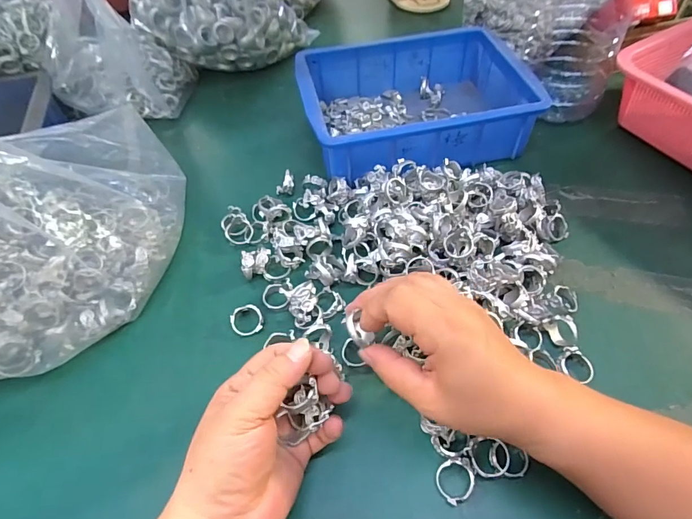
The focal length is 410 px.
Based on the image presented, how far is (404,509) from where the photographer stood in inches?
10.55

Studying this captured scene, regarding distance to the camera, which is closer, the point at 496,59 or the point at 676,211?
the point at 676,211

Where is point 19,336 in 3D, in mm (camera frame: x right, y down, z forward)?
(-244, 58, 327)

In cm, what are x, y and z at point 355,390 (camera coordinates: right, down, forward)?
(0.8, 10.0, 31.5)

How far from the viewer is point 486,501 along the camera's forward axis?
0.267m

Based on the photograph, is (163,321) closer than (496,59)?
Yes

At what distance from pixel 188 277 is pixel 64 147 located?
167mm

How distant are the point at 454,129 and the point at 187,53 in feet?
1.244

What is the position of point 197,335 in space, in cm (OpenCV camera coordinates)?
(-12.3, 6.4, 35.6)

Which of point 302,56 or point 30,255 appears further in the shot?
point 302,56

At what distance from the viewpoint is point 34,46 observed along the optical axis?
0.473 m

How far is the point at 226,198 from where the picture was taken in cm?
44.5

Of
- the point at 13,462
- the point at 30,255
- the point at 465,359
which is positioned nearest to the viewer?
the point at 465,359

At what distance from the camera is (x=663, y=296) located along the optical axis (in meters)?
0.345

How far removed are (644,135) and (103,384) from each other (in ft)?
1.917

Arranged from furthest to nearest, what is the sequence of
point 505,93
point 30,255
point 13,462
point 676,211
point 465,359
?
point 505,93
point 676,211
point 30,255
point 13,462
point 465,359

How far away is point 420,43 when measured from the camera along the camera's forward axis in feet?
1.631

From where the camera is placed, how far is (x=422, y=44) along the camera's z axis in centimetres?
49.8

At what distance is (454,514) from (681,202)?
0.382 metres

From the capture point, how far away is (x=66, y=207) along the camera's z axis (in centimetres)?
37.3

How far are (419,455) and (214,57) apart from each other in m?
0.528

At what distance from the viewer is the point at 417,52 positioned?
0.504 meters

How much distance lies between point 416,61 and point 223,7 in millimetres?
253
